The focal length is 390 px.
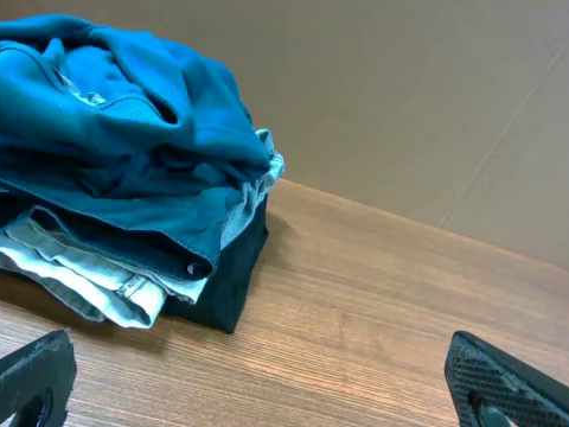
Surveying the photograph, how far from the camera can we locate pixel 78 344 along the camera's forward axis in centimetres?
26.4

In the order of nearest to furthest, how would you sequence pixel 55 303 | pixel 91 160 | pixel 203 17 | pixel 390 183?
pixel 91 160 → pixel 55 303 → pixel 203 17 → pixel 390 183

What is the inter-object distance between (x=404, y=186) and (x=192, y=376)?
46.2 cm

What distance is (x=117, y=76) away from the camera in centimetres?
29.8

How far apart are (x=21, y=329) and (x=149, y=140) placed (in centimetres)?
16.1

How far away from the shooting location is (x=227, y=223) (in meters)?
0.326

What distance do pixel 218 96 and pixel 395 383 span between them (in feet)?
0.970

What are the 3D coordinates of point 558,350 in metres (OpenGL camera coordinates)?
(0.312, -0.156, -0.451)

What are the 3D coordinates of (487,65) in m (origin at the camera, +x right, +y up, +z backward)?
(0.272, 0.198, -0.528)

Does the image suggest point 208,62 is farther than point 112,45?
Yes

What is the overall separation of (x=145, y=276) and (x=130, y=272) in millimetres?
11

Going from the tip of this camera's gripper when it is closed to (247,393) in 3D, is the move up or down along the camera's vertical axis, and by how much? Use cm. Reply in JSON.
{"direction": "down", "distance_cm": 9.6}

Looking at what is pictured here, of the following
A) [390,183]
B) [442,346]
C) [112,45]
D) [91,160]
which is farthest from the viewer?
[390,183]

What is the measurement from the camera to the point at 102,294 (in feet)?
0.854

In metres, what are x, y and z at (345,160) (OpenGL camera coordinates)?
(0.094, 0.082, -0.608)

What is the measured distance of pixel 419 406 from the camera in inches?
12.47

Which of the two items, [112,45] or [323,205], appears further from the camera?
[323,205]

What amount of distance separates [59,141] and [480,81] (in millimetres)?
527

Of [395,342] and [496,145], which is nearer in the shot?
[395,342]

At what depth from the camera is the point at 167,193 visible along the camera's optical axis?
295mm

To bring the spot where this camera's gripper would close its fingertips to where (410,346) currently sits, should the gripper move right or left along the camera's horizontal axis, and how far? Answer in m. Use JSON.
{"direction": "right", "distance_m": 0.127}

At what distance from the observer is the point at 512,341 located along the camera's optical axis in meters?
0.439

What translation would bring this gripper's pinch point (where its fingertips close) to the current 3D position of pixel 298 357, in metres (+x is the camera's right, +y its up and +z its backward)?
(0.017, -0.085, -0.224)

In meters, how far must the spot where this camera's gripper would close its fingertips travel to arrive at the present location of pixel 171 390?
0.199

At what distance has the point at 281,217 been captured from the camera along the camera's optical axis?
0.511 meters

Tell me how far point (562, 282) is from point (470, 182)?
212 millimetres

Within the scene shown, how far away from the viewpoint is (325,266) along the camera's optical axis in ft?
1.468
